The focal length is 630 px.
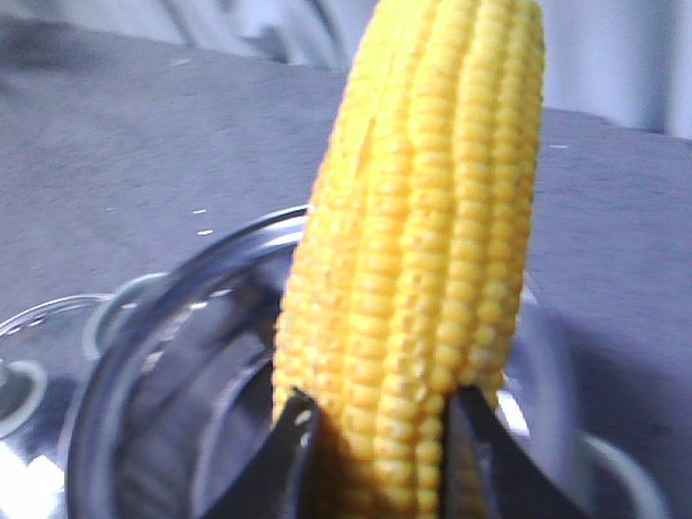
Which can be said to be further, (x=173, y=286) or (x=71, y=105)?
(x=71, y=105)

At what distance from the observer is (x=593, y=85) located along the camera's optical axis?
0.530 meters

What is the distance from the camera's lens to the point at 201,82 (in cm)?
78.5

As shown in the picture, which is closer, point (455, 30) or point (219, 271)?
point (455, 30)

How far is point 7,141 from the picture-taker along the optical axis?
82.9 cm

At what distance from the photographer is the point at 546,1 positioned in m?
0.492

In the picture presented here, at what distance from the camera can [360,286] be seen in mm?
100

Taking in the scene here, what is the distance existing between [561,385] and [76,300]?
46.7 centimetres

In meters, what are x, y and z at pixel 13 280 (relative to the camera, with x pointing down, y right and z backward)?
(0.020, -0.324, -0.628)

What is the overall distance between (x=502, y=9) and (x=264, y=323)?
0.956 feet

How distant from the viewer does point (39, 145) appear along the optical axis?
2.614 ft

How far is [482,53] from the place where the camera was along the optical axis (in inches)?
4.41

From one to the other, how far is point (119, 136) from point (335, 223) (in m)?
0.713

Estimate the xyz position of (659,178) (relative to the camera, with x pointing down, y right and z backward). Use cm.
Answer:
(-6.2, 24.1, -47.9)

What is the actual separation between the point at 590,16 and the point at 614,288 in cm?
21.6

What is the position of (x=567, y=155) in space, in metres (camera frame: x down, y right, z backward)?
(-0.087, 0.186, -0.524)

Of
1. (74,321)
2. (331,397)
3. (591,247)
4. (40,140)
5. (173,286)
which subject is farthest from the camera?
(40,140)

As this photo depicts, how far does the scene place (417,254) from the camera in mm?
99

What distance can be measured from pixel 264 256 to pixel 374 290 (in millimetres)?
275

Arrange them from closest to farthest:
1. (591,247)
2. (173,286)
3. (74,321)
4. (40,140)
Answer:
(173,286) → (591,247) → (74,321) → (40,140)

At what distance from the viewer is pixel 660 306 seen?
0.409 meters

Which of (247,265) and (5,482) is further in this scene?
(5,482)

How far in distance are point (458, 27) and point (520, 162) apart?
0.090 ft
